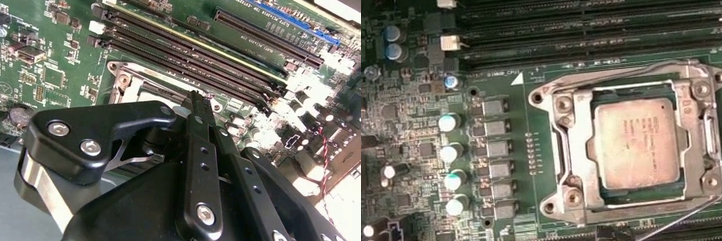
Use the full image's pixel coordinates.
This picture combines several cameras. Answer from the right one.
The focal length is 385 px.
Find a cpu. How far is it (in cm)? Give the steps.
Pixel: (637, 147)
Opposite edges: (631, 100), (639, 188)
Size in the image = √((639 - 631)² + (188 - 100)²) = 88 px
Real size ≈ 4.3 cm
Distance = focal length × real size / size in the image = 385 × 4.3 / 88 = 18.8 cm
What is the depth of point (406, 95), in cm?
19.4
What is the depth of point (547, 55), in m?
0.193
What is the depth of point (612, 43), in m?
0.196
